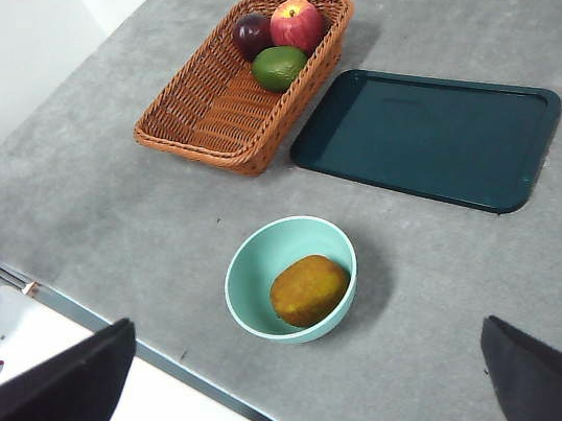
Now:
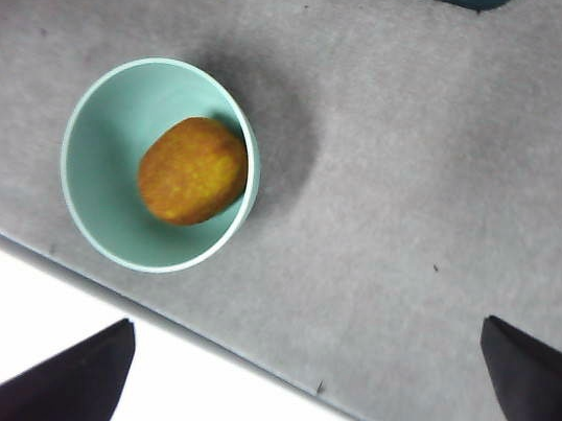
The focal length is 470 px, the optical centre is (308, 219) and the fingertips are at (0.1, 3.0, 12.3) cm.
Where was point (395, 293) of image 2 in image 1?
[455, 391]
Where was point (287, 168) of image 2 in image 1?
[371, 299]
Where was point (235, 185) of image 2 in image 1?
[337, 295]
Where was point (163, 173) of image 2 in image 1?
[292, 281]
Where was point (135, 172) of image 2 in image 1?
[264, 294]
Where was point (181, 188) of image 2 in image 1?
[303, 290]
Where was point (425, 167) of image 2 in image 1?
[471, 300]
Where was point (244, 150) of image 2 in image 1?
[347, 275]
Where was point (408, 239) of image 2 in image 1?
[463, 350]
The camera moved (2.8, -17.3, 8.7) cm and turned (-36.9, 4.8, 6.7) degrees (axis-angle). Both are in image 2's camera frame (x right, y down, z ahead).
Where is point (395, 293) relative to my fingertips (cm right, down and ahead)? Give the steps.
In image 1: (455, 391)
Lens distortion: small
Without the rotation = (455, 391) rotated by (36.9, -4.8, -6.7) degrees = (411, 61)
Disparity in y = 61 − 293 = -232 px
Pixels from centre = 61 − 219 = -158 px
Depth = (focal length × move down − pixels from centre × move ahead) / disparity = (470 × (-17.3) − (-158) × 8.7) / (-232) = (-8131 − (-1374.6)) / (-232) = -6756.4 / (-232) = 29.1 cm
Right of the camera = (x − centre x) × depth / focal length = (395 − 308) × 29.1 / 470 = 5.4 cm
Down from the camera = (y − centre y) × depth / focal length = (293 − 219) × 29.1 / 470 = 4.6 cm
From the fingertips = (right, down, depth) − fingertips = (5.4, 4.6, 29.1) − (0.1, 3.0, 12.3) = (5.3, 1.6, 16.8) cm
Is that point where the fingertips would close? no
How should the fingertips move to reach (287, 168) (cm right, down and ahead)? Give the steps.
In image 1: (371, 299)
Lens distortion: small
Without the rotation = (371, 299) rotated by (36.9, -4.8, -6.7) degrees = (325, -29)
Disparity in y = -29 − 168 = -197 px
Pixels from centre = -29 − 219 = -248 px
Depth = (focal length × move down − pixels from centre × move ahead) / disparity = (470 × (-17.3) − (-248) × 8.7) / (-197) = (-8131 − (-2157.6)) / (-197) = -5973.4 / (-197) = 30.3 cm
Right of the camera = (x − centre x) × depth / focal length = (287 − 308) × 30.3 / 470 = -1.4 cm
Down from the camera = (y − centre y) × depth / focal length = (168 − 219) × 30.3 / 470 = -3.3 cm
From the fingertips = (right, down, depth) − fingertips = (-1.4, -3.3, 30.3) − (0.1, 3.0, 12.3) = (-1.5, -6.3, 18.0) cm
Is that point where the fingertips would close? no
